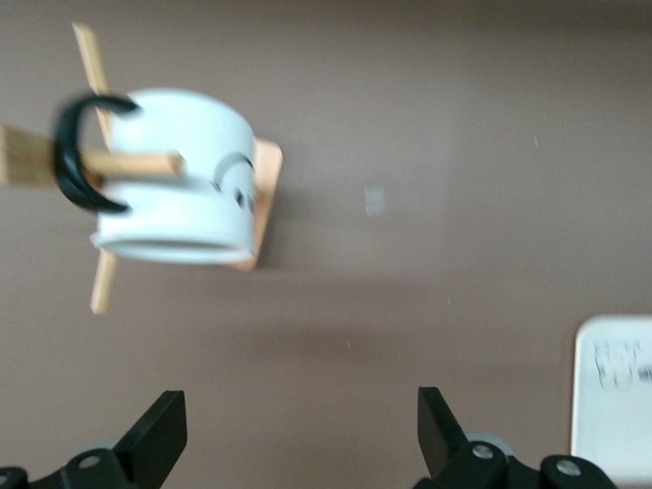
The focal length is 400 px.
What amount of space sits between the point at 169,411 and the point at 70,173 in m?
0.121

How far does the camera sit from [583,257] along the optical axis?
0.507 m

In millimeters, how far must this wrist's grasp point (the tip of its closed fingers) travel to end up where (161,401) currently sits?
56

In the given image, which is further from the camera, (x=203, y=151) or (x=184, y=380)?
(x=184, y=380)

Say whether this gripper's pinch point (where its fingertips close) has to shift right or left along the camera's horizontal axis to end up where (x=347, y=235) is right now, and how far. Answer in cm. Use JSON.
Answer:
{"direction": "right", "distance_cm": 3.4}

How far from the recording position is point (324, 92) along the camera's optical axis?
0.491 m

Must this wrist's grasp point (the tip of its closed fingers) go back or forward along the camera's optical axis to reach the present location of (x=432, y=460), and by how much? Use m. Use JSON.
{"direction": "back", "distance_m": 0.035}

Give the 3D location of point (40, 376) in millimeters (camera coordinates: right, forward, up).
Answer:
(-382, 517, -169)

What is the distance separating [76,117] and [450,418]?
20.6 centimetres

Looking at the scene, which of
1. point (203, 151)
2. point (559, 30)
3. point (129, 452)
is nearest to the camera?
point (129, 452)

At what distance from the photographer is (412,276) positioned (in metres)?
0.508

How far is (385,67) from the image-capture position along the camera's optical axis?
48.8cm

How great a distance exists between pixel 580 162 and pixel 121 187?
0.524 m

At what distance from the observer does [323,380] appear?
20.40 inches

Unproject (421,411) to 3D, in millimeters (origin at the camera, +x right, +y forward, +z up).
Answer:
(33, 142, -59)

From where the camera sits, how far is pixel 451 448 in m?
0.112

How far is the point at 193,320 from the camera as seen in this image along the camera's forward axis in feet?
1.683

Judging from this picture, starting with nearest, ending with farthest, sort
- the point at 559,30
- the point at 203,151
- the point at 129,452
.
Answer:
the point at 129,452, the point at 203,151, the point at 559,30

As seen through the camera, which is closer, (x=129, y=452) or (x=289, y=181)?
(x=129, y=452)

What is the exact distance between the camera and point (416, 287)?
1.672ft

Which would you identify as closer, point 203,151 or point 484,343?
point 203,151

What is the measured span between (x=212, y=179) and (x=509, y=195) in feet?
1.340

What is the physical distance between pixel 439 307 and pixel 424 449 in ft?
1.275

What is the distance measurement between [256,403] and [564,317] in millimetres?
421

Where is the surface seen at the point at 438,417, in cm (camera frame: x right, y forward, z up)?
(3.5, 12.4, -5.3)

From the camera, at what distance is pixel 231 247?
0.280 m

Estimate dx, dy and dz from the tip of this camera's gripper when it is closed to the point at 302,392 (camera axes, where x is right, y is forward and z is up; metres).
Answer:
(-0.025, 0.355, -0.127)
